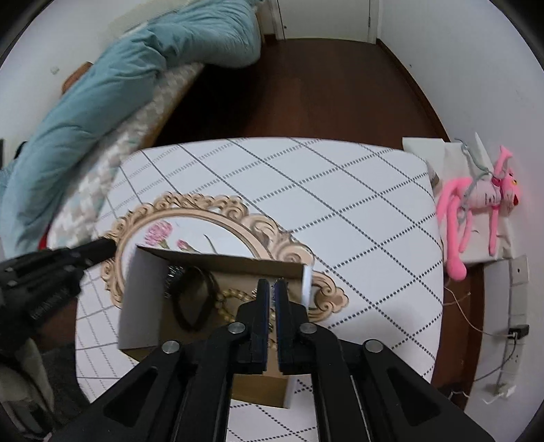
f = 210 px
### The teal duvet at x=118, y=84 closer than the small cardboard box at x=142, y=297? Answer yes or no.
no

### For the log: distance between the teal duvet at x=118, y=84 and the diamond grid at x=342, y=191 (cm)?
52.4

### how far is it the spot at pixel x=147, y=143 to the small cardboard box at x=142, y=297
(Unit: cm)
44.0

